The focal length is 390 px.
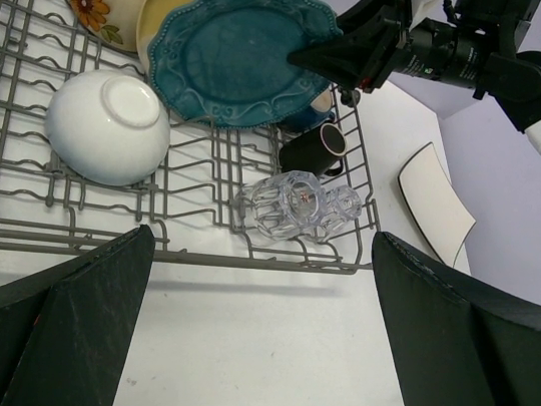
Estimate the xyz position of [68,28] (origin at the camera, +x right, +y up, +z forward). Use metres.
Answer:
(-0.222, 0.192, 0.425)

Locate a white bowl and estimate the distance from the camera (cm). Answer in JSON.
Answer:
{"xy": [108, 126], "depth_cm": 34.6}

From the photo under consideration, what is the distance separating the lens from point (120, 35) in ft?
1.421

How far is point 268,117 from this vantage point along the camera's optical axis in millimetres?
491

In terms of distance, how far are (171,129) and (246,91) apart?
0.335 ft

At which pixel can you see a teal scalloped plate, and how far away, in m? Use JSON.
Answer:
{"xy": [233, 53], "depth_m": 0.408}

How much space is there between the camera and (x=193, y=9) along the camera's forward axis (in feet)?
1.120

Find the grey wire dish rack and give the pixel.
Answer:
(186,257)

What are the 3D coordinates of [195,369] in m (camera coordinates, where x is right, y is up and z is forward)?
(-0.076, -0.169, 0.402)

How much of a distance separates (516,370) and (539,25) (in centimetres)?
91.8

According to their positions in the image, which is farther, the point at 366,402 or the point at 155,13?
the point at 366,402

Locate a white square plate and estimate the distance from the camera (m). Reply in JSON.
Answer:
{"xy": [437, 195], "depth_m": 0.829}

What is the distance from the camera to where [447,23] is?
16.87 inches

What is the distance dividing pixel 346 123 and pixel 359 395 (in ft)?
1.458

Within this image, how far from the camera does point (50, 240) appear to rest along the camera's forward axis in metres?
0.297

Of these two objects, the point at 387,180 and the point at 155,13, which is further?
the point at 387,180

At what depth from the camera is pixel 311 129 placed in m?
0.530

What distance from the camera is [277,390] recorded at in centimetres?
45.3

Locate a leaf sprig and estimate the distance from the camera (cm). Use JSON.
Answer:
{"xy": [111, 34], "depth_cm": 43.1}

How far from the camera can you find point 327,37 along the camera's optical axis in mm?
393

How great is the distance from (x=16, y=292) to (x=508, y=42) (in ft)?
1.436

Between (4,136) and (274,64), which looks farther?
(274,64)
